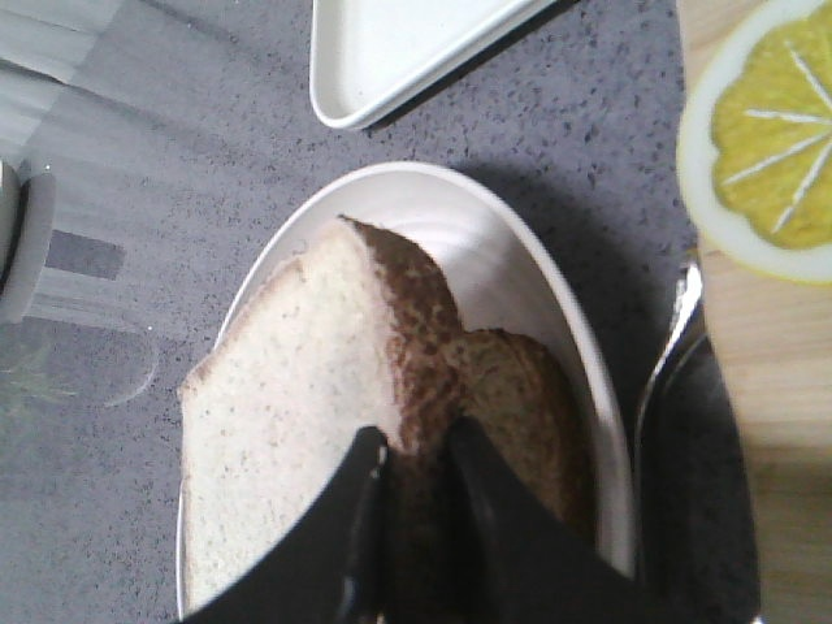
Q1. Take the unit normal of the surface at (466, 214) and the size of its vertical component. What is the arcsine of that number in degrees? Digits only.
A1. 35

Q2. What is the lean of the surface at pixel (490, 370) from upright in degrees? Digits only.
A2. 67

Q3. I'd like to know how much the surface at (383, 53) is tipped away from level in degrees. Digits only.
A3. 3

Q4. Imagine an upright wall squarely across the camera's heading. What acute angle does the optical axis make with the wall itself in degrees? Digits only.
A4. 49

